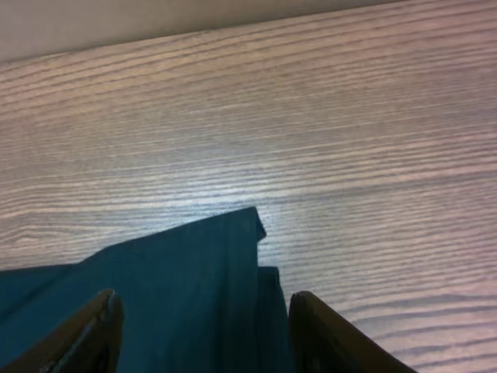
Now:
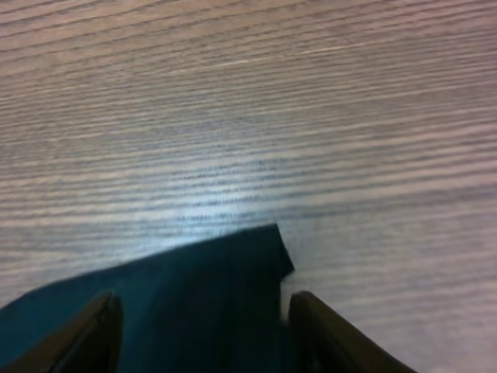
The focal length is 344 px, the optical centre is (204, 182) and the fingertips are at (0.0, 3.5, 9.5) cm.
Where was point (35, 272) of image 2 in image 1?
[104, 239]
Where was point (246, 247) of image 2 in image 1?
[234, 222]
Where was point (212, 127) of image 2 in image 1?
[215, 148]
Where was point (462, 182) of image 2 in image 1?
[372, 182]
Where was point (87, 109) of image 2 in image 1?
[134, 136]
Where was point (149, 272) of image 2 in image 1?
[166, 241]
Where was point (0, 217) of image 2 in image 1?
[80, 205]
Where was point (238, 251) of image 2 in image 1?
[229, 225]
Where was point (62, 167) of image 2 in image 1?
[120, 173]
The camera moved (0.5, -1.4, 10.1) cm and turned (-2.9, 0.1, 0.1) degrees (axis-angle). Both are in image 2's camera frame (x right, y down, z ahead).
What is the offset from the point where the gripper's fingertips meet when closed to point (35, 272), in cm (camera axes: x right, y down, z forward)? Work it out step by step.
Match in image 1: (104, 239)
Lens distortion: small
With the camera's turn undone = (104, 239) rotated by (2.9, -0.1, -0.1) degrees = (104, 221)
Parallax in x = 104 - 35 = 69 px
Pixels from centre = 104 - 204 = -100 px
Depth = (focal length · move right - pixels from centre · move ahead) / parallax = (344 · 0.5 - (-100) · 10.1) / 69 = (172 - (-1010)) / 69 = 1182 / 69 = 17.1 cm
Right of the camera = (x - centre x) · depth / focal length = (35 - 204) · 17.1 / 344 = -8.4 cm
Down from the camera = (y - centre y) · depth / focal length = (272 - 182) · 17.1 / 344 = 4.5 cm
From the fingertips = (right, down, depth) - fingertips = (-8.4, 4.5, 17.1) - (0.0, 3.5, 9.5) = (-8.4, 1.0, 7.6) cm
Would closing now pinch that exact spot? no
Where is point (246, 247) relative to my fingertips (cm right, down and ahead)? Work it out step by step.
Match in image 1: (234, 222)
Lens distortion: small
With the camera's turn undone = (234, 222) rotated by (2.9, -0.1, -0.1) degrees = (233, 204)
Parallax in y = 204 - 247 = -43 px
Pixels from centre = 204 - 182 = 22 px
Depth = (focal length · move down - pixels from centre · move ahead) / parallax = (344 · (-1.4) - 22 · 10.1) / (-43) = (-481.6 - 222.2) / (-43) = -703.8 / (-43) = 16.4 cm
Right of the camera = (x - centre x) · depth / focal length = (246 - 204) · 16.4 / 344 = 2.0 cm
Down from the camera = (y - centre y) · depth / focal length = (247 - 182) · 16.4 / 344 = 3.1 cm
From the fingertips = (right, down, depth) - fingertips = (2.0, 3.1, 16.4) - (0.0, 3.5, 9.5) = (2.0, -0.4, 6.9) cm
Would closing now pinch that exact spot? no
